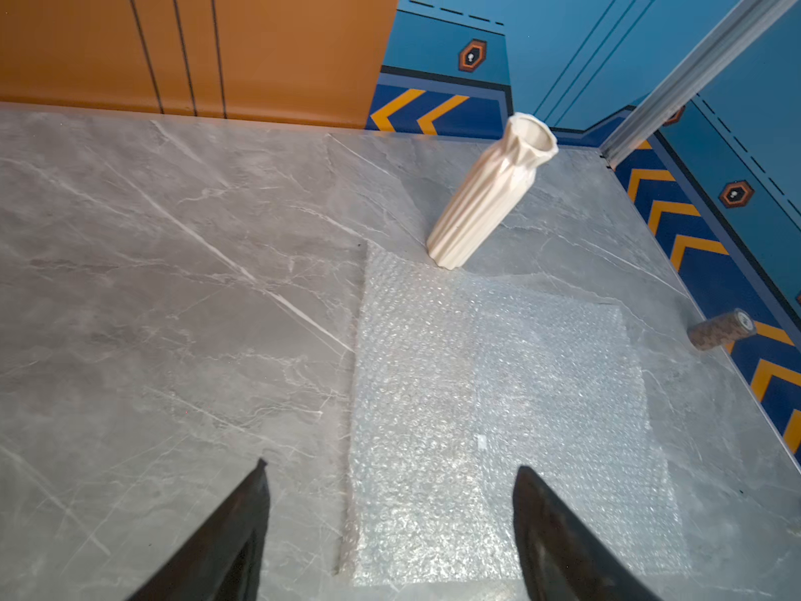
**The vase is the target. Which way does the small speckled cylinder have to move in the image to reach it, right or left? Return JSON.**
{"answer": "left"}

**The small speckled cylinder doesn't move. Which direction in the frame, up or down, does the vase have to travel to reach it? Return JSON.**
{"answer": "down"}

**Camera directions only: what left/right, up/down and forward/back move takes the wrap at (496, 405) to the small speckled cylinder at (719, 330)? Report lengths in mm. Count right and up and forward as positive. Return JSON.**
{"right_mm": 388, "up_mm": 66, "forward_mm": 140}

